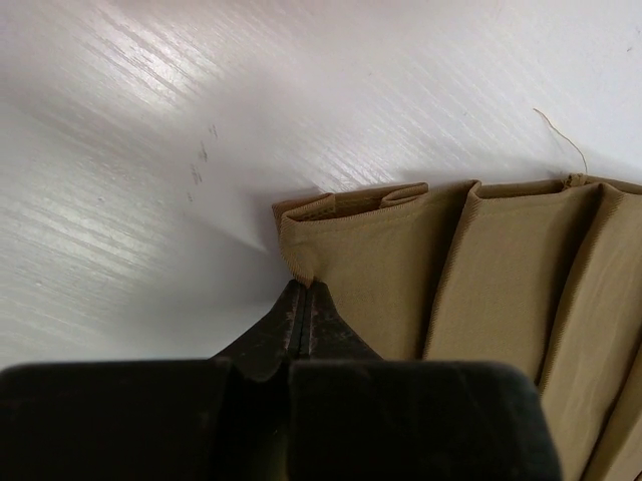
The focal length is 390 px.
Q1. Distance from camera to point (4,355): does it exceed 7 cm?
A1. Yes

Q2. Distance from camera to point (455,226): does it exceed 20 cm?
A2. No

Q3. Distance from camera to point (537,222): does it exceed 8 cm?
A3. Yes

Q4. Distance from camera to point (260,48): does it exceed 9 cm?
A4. Yes

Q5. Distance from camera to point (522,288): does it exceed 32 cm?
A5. No

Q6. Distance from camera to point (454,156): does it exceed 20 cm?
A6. No

